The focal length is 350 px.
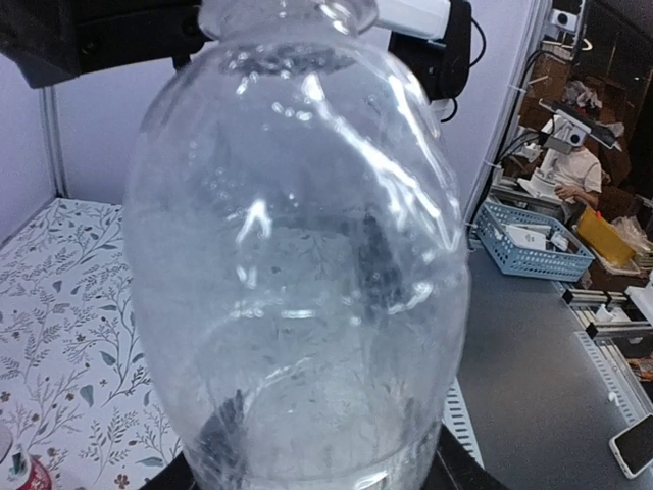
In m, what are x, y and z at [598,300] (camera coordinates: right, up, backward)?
(0.671, -0.146, -0.657)

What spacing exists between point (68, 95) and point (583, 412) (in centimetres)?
118.0

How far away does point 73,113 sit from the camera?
62.0cm

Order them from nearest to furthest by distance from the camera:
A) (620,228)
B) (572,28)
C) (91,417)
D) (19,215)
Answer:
(91,417) → (572,28) → (19,215) → (620,228)

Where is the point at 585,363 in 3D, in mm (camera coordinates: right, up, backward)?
(493, -232, -499)

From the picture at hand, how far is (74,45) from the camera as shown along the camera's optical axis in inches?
3.64

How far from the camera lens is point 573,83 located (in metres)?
2.97

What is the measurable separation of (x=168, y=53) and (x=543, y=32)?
768mm

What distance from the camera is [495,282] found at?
68.0 centimetres

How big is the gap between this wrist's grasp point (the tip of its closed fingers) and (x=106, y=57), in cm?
14.9

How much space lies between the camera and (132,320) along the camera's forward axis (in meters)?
0.44

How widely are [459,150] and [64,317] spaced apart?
0.81 metres

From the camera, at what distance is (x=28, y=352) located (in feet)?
1.12

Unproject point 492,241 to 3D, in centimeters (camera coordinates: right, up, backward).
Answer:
(39.9, -0.2, -75.6)

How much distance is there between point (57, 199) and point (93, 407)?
1.891ft

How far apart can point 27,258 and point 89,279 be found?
0.16 meters

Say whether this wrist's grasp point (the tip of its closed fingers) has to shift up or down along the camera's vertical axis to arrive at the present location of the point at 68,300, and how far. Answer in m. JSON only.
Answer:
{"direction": "down", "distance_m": 0.042}

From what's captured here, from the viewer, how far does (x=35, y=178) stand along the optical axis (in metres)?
0.61

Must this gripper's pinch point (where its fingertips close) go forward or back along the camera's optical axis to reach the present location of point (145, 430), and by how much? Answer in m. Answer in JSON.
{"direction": "forward", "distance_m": 0.222}

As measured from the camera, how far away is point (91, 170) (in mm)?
697

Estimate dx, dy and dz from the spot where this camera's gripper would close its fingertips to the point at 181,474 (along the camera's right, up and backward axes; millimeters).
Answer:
(-29, 4, 38)

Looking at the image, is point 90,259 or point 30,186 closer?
point 90,259

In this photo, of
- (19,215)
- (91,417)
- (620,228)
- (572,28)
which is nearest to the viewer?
(91,417)

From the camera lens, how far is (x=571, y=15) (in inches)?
18.89

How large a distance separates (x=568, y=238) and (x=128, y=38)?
3.283 feet

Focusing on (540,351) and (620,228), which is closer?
(540,351)
